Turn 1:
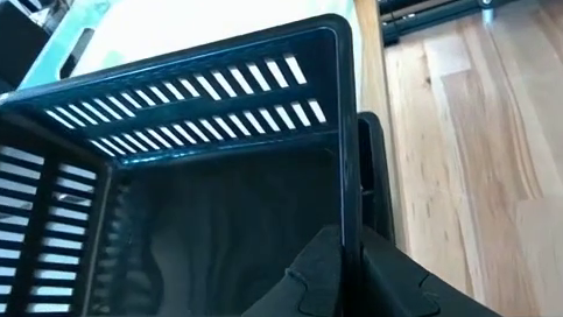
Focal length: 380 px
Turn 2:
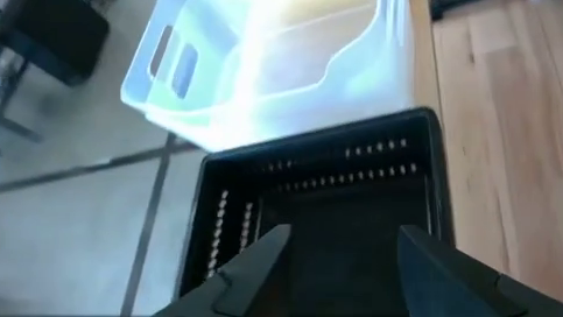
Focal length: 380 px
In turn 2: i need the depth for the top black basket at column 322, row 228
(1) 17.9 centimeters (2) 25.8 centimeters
(2)
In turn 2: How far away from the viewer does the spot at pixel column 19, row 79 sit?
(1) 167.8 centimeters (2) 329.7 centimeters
(2)
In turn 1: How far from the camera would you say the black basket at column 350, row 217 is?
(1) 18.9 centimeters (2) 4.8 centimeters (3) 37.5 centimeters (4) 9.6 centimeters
(4)
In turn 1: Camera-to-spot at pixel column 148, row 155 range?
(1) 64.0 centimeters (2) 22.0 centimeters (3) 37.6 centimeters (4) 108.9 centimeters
(2)
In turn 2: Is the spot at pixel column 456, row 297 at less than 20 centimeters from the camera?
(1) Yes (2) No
(1)
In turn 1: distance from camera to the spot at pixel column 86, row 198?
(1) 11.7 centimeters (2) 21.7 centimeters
(2)
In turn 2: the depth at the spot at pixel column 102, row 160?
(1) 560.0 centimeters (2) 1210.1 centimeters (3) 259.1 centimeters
(3)
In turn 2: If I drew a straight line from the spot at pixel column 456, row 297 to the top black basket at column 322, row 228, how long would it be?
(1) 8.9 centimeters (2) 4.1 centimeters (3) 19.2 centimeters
(3)
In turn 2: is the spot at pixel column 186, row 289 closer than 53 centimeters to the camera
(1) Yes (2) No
(1)
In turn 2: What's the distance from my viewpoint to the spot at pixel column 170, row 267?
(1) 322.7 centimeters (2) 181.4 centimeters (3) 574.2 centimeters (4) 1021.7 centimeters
(2)
